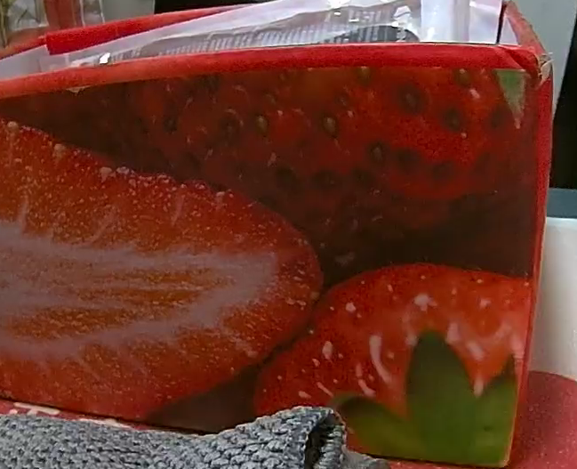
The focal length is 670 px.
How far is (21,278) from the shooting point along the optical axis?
0.215m

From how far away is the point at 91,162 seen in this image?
0.187 meters

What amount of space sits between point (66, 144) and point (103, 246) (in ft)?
0.111

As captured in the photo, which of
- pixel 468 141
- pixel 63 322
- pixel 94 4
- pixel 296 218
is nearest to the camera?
pixel 468 141

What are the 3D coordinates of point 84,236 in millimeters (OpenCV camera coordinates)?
(-63, 0, 199)

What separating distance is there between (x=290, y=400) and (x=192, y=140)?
0.086m

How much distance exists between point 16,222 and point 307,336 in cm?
10.1

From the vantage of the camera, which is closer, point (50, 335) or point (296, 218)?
point (296, 218)

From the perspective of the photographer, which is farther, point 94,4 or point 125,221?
point 94,4

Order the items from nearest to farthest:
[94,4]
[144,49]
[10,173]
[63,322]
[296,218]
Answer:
[296,218] < [10,173] < [63,322] < [144,49] < [94,4]

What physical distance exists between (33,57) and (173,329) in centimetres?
28.1

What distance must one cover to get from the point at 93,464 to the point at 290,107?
101 millimetres

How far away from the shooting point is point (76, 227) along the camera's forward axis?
198mm

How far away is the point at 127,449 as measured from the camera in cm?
15.4

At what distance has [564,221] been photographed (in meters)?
0.373

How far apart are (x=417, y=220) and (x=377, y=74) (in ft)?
0.125

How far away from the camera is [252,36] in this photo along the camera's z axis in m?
0.358

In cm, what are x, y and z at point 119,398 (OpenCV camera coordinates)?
(-6.0, 5.7, 22.6)

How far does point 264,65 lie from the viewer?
0.528 ft

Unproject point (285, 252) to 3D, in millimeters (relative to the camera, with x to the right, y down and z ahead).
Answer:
(-1, 5, 181)

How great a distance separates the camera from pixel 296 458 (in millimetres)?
125

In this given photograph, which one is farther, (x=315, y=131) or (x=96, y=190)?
(x=96, y=190)

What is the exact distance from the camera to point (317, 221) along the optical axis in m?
0.175
